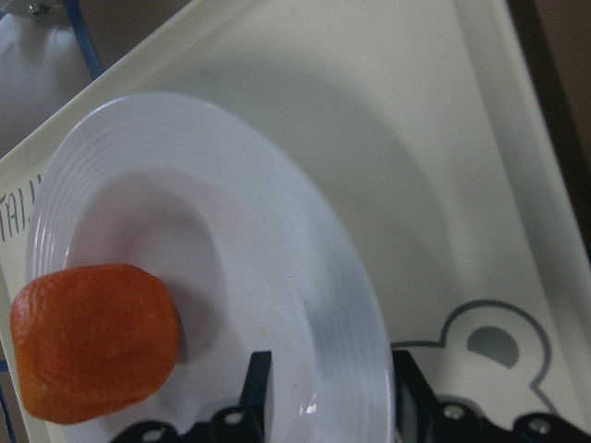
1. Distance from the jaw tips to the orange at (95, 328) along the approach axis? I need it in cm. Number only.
2.4
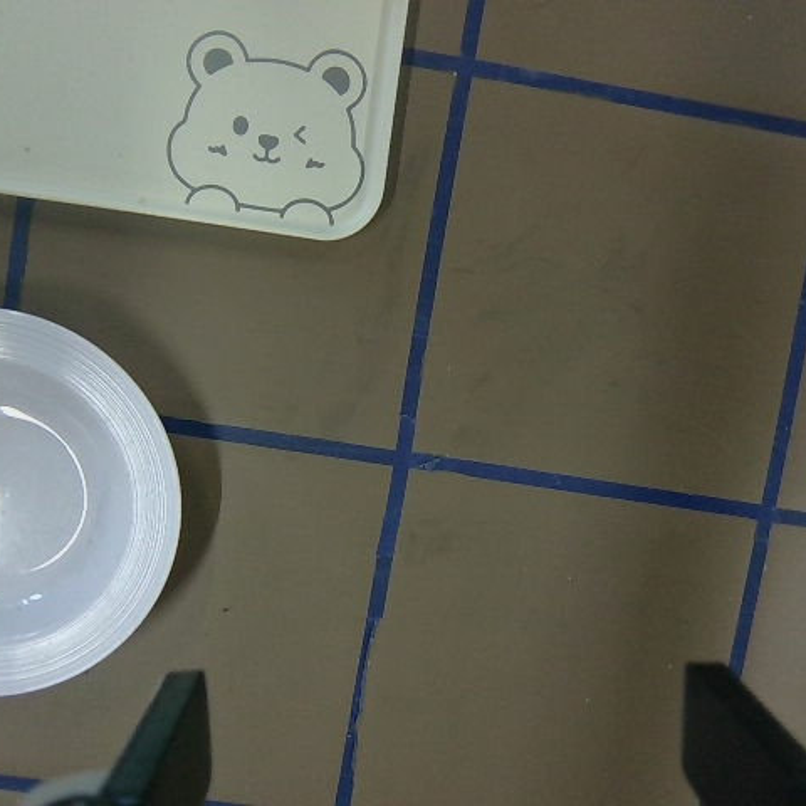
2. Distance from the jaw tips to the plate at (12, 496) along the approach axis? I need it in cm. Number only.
30.8
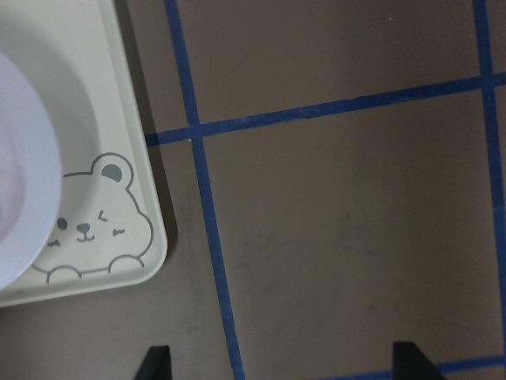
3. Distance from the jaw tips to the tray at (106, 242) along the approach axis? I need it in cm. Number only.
18.8
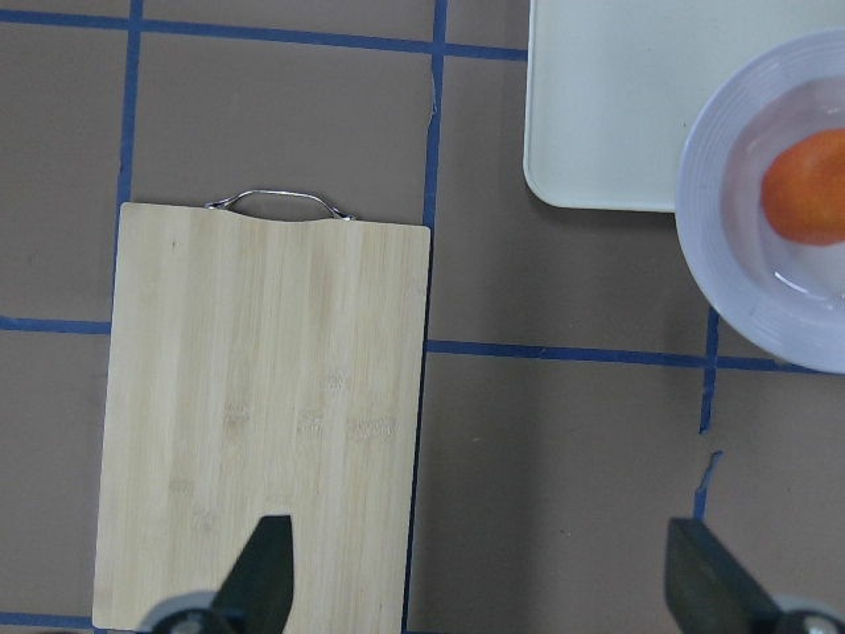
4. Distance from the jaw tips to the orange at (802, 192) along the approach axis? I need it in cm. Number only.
22.5
